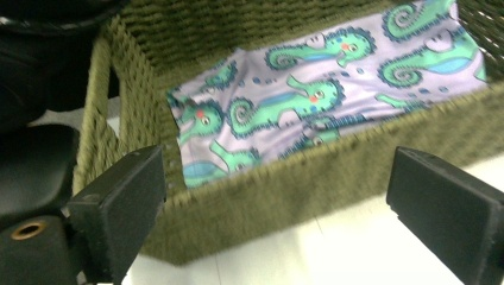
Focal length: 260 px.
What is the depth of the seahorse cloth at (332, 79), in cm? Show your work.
Physical span ≈ 29.7 cm
Edge pixels: (179, 130), (470, 35)
Span in the image = √((470 − 179)² + (130 − 35)²) = 306 px
Distance from the camera = focal length × physical span / span in the image = 260 × 29.7 / 306 = 25.2 cm
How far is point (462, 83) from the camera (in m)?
0.24
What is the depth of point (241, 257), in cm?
21.5
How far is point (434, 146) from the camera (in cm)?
17.2
